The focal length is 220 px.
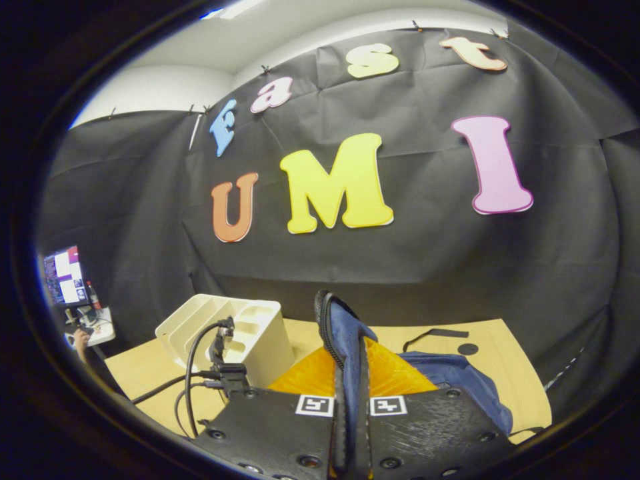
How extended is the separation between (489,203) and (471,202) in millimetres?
46

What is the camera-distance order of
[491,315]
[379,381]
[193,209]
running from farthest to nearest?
[193,209] > [491,315] > [379,381]

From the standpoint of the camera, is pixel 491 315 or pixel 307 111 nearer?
pixel 491 315

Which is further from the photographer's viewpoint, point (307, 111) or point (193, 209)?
point (193, 209)

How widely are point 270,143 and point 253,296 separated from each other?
0.692m

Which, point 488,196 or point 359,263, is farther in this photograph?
point 359,263

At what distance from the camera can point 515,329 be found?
410 mm

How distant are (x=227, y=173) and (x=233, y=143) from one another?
173 mm

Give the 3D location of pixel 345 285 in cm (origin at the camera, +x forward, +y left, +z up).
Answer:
(65.0, -7.7, -15.6)

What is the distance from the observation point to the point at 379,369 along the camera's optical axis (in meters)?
0.091

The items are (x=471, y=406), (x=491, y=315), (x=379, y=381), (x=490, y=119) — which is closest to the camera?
(x=471, y=406)

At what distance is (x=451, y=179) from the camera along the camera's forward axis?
0.458m

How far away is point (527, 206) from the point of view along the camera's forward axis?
347mm

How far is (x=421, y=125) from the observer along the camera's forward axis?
19.14 inches

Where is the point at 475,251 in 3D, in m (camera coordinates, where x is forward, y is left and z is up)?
(0.452, -0.389, -0.022)

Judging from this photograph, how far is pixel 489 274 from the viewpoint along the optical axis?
1.461 feet

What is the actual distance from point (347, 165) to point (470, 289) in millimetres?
535

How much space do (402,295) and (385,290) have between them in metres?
0.051

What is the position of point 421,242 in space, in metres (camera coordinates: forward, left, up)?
(0.525, -0.260, -0.002)

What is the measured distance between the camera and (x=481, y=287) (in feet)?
1.527

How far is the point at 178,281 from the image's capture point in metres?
0.964

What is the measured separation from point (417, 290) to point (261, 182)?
682mm

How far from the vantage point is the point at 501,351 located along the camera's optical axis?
0.337 metres
